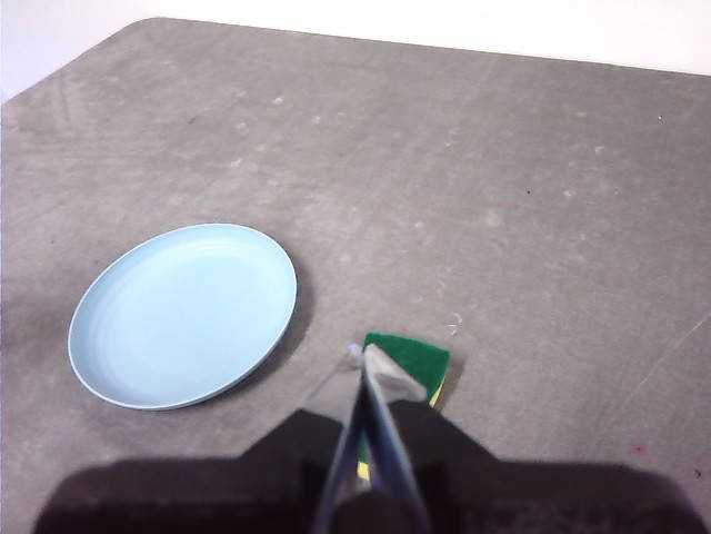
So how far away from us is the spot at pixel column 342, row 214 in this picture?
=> 539 mm
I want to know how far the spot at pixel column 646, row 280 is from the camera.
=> 439 mm
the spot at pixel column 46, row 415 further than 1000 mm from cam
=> no
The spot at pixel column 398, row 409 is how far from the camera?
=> 96 mm
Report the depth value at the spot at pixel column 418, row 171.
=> 572 mm
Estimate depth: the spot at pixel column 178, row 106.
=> 727 mm
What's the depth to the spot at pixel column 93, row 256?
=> 535 mm
